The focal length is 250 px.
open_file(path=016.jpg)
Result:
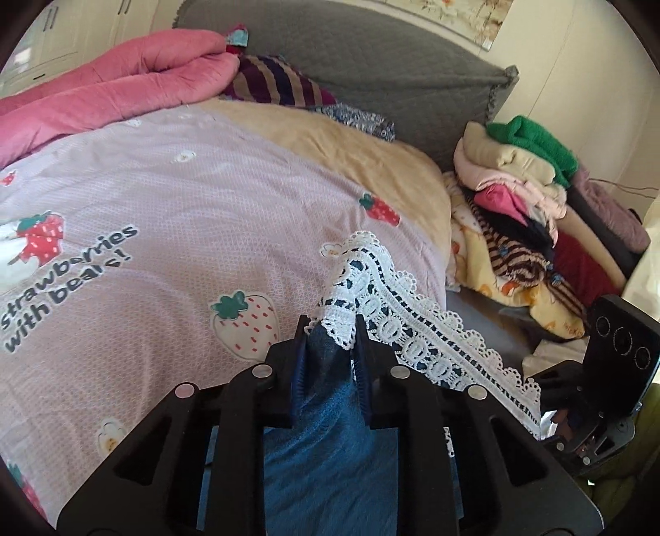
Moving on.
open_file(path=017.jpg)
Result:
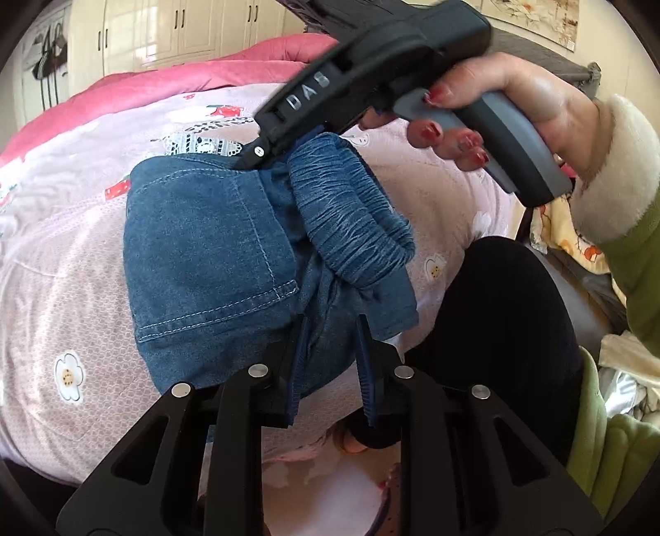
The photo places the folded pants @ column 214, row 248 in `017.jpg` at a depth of 4.6 inches.
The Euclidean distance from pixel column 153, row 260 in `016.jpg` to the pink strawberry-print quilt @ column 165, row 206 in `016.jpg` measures 3.1 inches.
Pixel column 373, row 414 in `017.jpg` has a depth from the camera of 2.5 inches.
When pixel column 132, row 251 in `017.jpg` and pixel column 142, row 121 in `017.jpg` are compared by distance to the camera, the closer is pixel column 132, row 251 in `017.jpg`.
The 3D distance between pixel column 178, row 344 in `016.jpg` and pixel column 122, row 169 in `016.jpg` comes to 11.1 inches.
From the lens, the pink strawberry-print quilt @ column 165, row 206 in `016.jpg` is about 9.5 inches away.
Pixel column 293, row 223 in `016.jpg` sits 11.6 inches from the camera.
